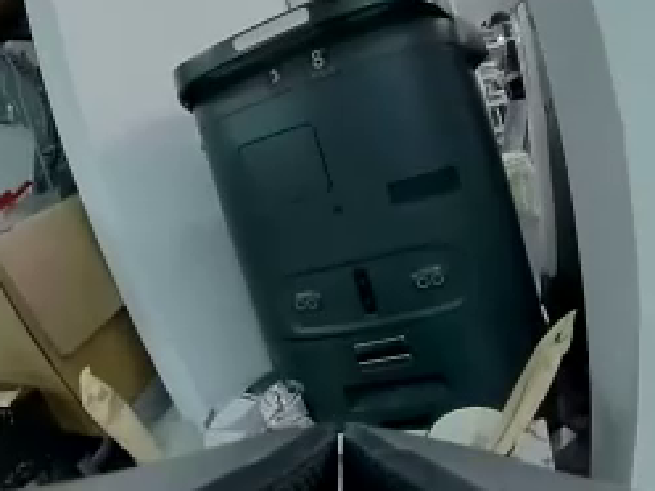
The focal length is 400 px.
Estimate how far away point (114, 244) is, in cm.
73.7
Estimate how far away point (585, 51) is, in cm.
28.6
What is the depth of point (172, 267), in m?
0.83
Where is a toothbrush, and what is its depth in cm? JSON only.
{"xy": [542, 373], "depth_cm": 23.6}
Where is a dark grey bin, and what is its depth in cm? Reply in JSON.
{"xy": [352, 194], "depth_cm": 65.8}
